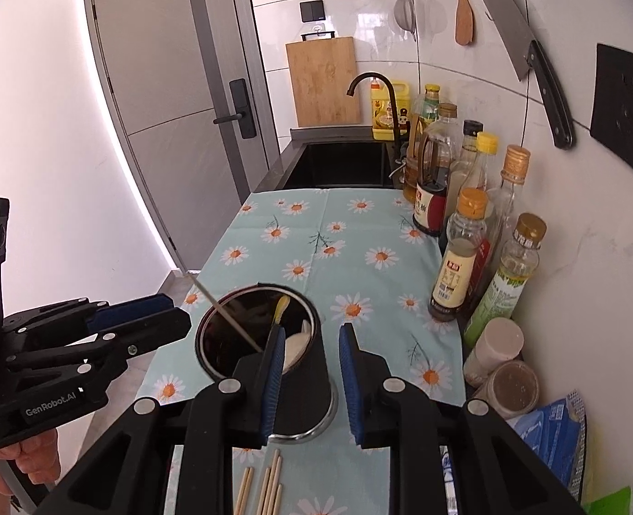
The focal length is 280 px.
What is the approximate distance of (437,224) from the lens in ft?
1.673

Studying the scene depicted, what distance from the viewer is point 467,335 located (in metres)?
0.339

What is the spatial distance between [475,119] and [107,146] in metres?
1.684

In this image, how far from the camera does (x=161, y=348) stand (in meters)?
0.396

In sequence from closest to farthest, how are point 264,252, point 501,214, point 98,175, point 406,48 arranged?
1. point 501,214
2. point 264,252
3. point 406,48
4. point 98,175

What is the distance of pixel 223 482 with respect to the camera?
0.146ft

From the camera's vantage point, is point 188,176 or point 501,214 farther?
point 188,176

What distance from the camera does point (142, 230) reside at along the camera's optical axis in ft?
5.031

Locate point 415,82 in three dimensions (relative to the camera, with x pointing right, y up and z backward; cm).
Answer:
(38.5, 67.3, -88.1)

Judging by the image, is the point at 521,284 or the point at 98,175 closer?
the point at 521,284

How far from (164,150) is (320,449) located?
4.881ft

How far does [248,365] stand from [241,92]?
1.211 metres

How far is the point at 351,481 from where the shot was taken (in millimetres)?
236

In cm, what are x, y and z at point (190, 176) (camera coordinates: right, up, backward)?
(-66.7, 43.5, -134.0)

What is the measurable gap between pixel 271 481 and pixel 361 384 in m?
0.273

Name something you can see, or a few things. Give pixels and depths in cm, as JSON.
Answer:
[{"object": "black cylindrical utensil holder", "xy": [308, 372], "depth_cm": 21.0}, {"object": "yellow-handled utensil", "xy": [281, 306], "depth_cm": 25.1}, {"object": "single chopstick", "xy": [231, 322], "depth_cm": 24.5}]

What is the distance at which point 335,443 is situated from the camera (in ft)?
0.902

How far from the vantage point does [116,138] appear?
1.187 meters
